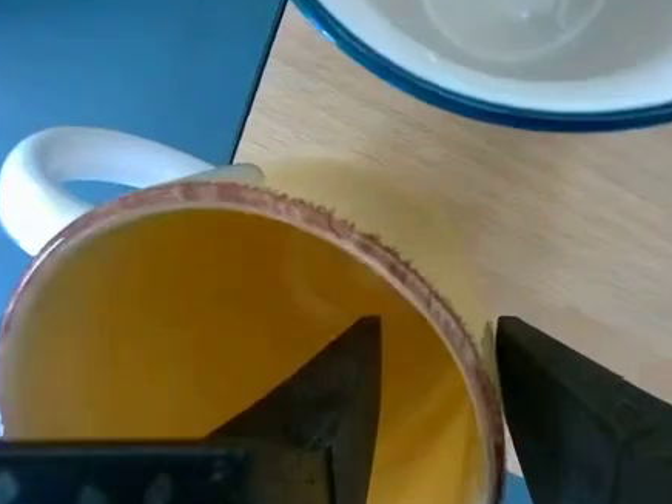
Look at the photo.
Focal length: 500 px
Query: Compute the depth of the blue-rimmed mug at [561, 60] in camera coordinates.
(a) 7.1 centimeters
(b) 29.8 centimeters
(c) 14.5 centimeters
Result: c
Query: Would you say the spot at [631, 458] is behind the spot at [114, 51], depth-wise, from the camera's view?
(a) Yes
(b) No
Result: b
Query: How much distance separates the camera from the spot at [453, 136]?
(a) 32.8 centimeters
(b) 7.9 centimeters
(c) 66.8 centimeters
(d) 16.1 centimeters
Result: d
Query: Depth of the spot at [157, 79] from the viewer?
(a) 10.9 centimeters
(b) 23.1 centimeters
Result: b
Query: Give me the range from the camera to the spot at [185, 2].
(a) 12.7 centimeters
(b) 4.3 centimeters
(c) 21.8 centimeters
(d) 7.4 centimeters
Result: c
